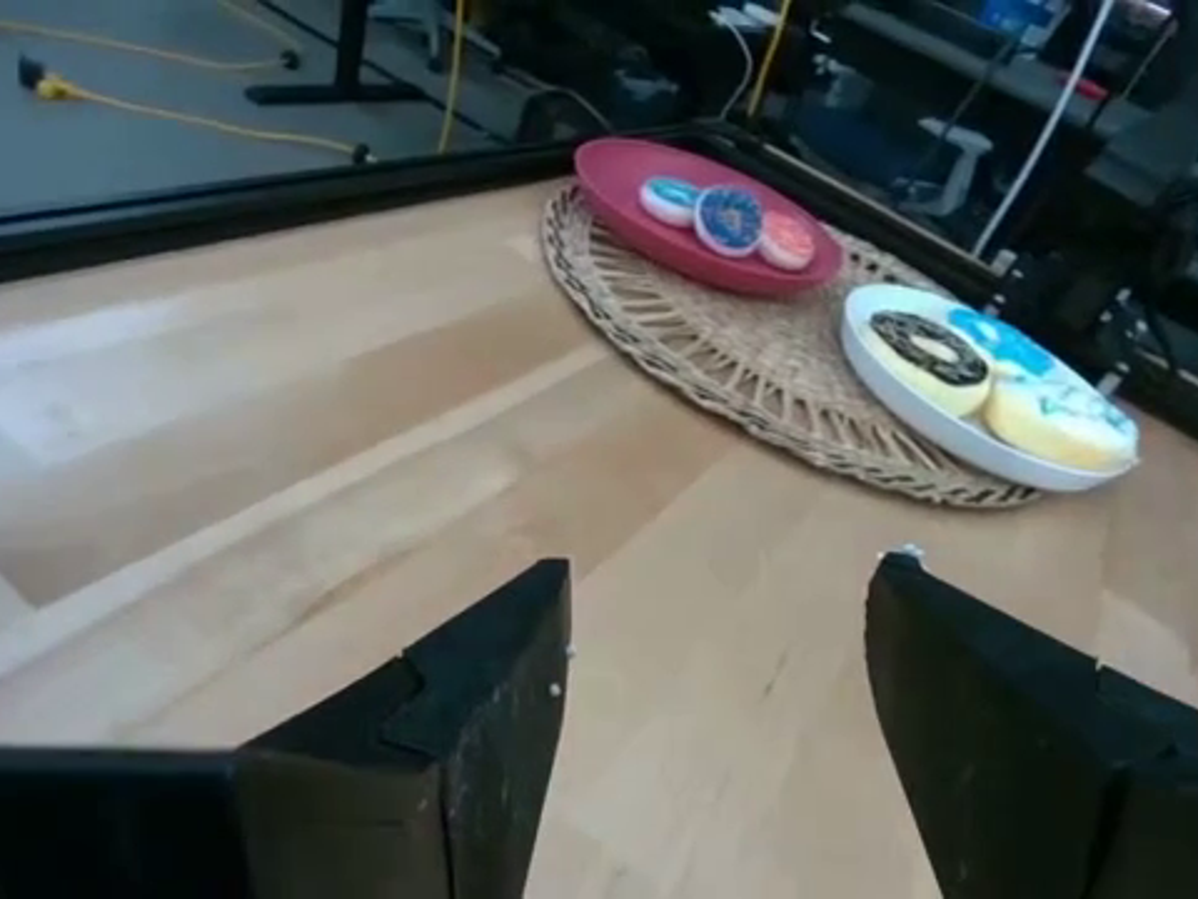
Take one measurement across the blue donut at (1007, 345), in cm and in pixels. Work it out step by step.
Physical span ≈ 6.9 cm
Edge pixels: (954, 312), (1045, 373)
Apparent span = √((1045 - 954)² + (373 - 312)²) = 110 px
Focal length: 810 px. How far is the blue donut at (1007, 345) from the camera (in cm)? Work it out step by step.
Depth = focal length × physical span / apparent span = 810 × 6.9 / 110 = 50.8 cm
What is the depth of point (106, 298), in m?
0.314
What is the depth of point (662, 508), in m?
0.338
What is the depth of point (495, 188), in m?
0.532
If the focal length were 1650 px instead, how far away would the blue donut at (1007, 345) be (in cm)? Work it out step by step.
Depth = focal length × physical span / apparent span = 1650 × 6.9 / 110 = 103.5 cm
